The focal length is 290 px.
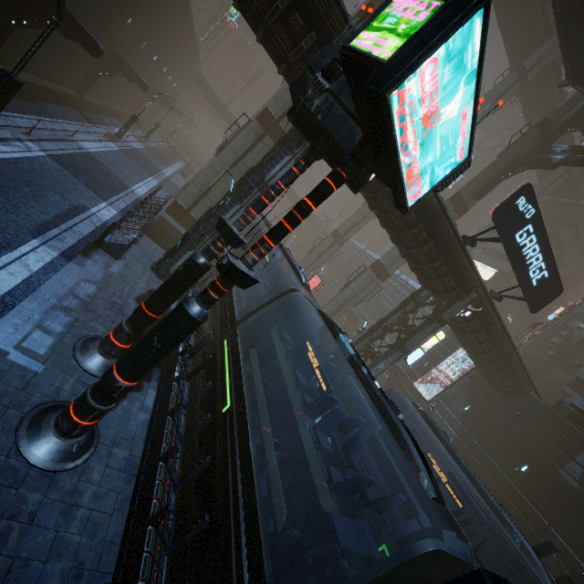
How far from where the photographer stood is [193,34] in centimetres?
3903

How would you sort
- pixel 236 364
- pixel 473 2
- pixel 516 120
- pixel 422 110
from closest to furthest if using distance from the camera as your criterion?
pixel 473 2 → pixel 422 110 → pixel 236 364 → pixel 516 120

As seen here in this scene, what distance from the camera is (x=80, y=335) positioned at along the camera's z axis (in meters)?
7.84

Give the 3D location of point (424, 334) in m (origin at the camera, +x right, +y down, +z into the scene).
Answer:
(8.71, 2.78, 19.16)

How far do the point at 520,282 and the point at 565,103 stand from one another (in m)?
21.1

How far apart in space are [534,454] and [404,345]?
45.3 feet

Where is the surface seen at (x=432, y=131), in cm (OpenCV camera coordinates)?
(205, -232, 424)

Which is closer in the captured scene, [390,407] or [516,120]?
[390,407]

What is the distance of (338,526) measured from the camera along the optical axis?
522 cm

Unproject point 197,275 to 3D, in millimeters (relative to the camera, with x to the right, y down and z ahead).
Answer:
(-2335, -417, 7219)

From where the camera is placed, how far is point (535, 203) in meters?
13.0

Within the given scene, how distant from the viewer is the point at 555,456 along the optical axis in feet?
68.4

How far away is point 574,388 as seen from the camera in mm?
30250

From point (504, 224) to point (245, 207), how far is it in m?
11.6

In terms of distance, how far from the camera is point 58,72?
70.4ft

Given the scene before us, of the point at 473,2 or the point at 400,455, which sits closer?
the point at 473,2

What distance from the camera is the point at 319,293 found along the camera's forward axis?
53969 millimetres

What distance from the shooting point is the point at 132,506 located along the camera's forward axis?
5805 mm

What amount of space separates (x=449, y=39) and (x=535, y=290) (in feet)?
55.1

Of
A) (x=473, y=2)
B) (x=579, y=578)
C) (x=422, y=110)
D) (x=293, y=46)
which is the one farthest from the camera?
(x=579, y=578)

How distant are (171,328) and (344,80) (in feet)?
20.0

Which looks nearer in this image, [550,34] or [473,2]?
[473,2]

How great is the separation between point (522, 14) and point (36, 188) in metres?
50.0
